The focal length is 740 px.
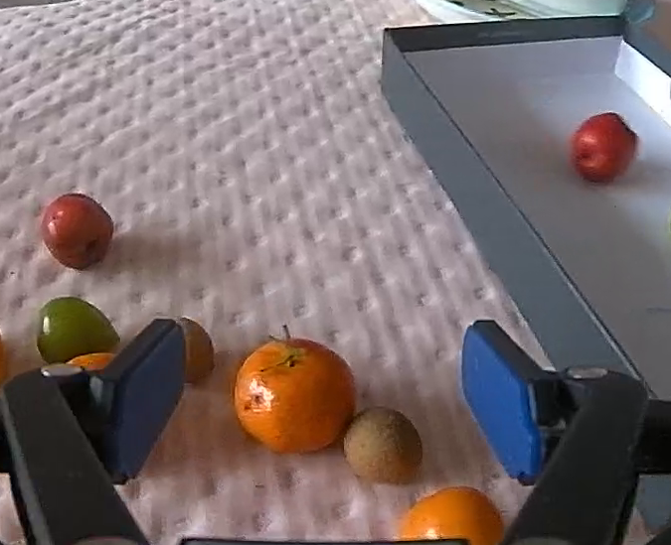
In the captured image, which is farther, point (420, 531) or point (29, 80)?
point (29, 80)

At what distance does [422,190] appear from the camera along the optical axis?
1.210 feet

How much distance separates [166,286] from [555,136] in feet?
0.77

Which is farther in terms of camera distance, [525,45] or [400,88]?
[525,45]

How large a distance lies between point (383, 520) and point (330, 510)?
0.057 ft

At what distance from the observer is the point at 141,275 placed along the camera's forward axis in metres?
0.31

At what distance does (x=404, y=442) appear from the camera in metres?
0.23

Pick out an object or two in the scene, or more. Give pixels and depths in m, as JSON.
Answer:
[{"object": "red fruit", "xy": [77, 229], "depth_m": 0.299}, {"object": "grey box", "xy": [487, 187], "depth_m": 0.309}, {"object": "brown kiwi", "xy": [383, 445], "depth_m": 0.232}]

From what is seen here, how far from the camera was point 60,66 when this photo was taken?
1.464 ft

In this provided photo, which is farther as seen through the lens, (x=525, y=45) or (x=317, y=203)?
(x=525, y=45)

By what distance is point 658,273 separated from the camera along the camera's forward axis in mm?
322

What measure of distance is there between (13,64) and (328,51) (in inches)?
8.37

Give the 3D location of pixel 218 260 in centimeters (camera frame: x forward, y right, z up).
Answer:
(32.2, -5.1, 0.5)

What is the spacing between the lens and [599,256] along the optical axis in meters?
0.33

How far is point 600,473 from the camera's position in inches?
3.07

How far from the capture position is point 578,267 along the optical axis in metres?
0.33

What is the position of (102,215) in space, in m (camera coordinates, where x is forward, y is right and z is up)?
(0.307, -0.100, 0.023)

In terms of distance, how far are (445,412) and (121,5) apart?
1.344 ft
